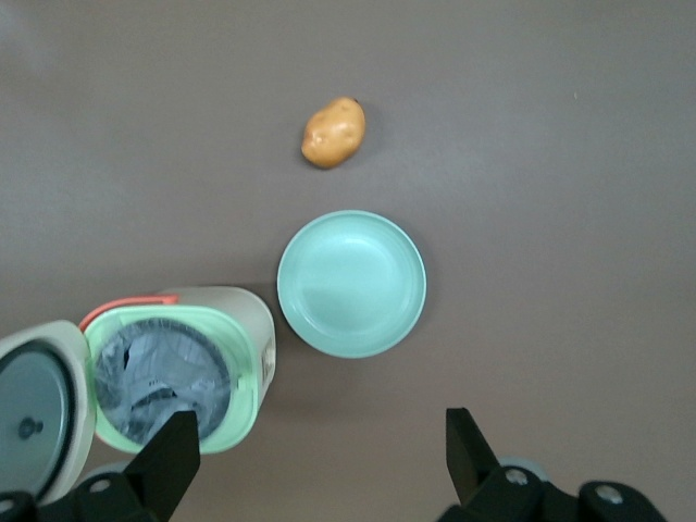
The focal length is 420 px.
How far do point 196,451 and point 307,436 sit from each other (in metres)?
0.521

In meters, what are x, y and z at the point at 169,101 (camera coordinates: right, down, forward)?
(-0.248, -0.216, 0.562)

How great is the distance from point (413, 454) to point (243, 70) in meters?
0.596

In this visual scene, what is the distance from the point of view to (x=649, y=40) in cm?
54.3

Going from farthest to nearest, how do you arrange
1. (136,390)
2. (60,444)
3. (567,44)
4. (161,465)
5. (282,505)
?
(282,505), (567,44), (136,390), (60,444), (161,465)

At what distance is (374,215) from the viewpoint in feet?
1.816

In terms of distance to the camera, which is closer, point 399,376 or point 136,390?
point 136,390

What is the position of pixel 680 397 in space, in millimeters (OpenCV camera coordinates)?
(477, 198, 604)

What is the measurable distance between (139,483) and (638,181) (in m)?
0.662

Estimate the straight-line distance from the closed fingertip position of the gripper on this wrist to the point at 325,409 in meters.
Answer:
0.489

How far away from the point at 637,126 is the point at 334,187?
41.6 cm

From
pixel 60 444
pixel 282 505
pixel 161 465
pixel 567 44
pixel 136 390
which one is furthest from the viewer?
pixel 282 505

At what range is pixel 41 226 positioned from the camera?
0.586 meters

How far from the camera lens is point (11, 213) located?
584mm

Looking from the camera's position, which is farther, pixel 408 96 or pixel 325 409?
pixel 325 409

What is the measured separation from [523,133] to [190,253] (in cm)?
48.6

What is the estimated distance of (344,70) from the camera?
1.815 feet

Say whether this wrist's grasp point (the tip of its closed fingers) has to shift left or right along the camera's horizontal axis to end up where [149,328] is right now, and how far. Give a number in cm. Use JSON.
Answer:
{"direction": "left", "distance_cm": 19.8}

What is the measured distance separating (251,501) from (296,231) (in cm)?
42.0

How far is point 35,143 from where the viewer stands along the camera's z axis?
57.2cm

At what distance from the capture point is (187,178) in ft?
1.884

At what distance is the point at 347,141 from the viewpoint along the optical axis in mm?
519

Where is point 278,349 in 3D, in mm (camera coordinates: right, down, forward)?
(-106, 127, 603)

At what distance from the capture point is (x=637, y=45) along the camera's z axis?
544mm

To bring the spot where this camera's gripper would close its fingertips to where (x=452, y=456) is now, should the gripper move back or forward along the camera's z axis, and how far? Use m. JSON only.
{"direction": "back", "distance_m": 0.027}

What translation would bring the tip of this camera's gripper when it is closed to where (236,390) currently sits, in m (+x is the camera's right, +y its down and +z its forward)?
(-0.110, 0.080, 0.276)

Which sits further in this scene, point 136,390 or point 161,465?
point 136,390
